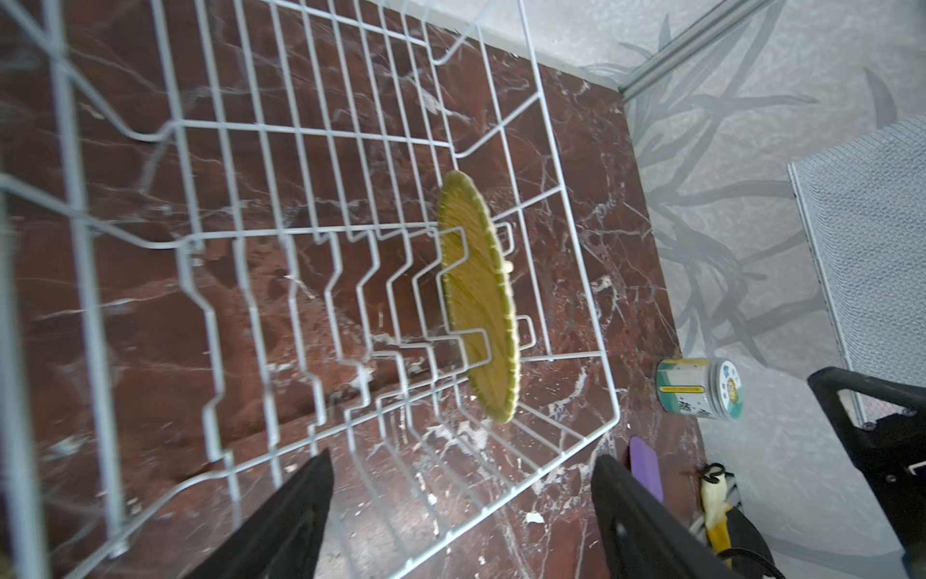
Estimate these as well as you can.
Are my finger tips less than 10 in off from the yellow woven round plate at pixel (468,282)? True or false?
true

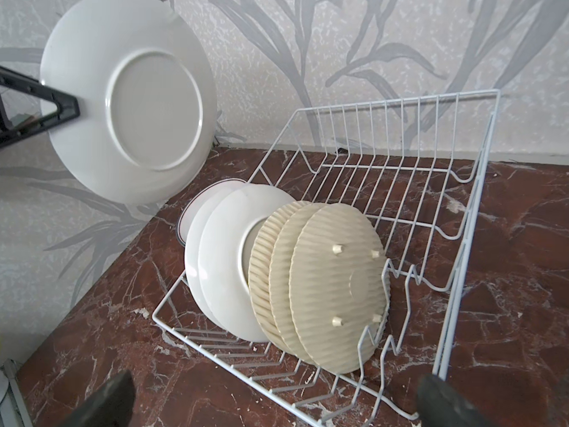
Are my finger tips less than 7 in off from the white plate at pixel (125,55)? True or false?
false

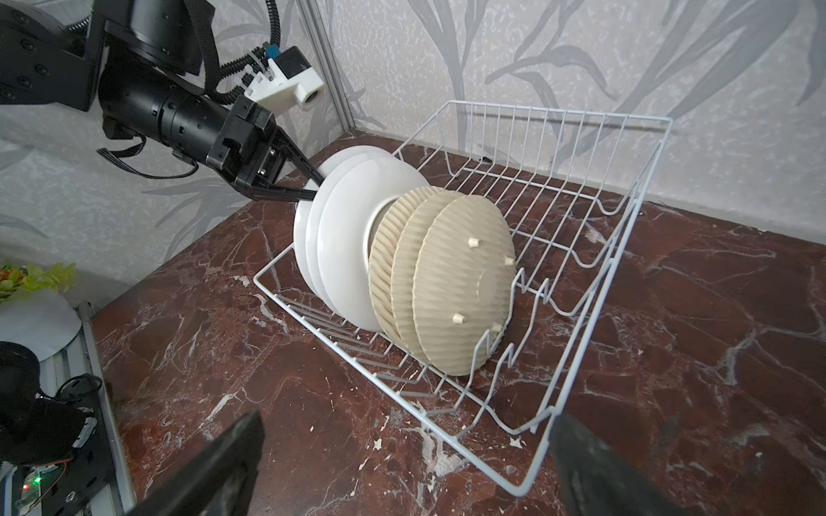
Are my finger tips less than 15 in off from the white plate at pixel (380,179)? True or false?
true

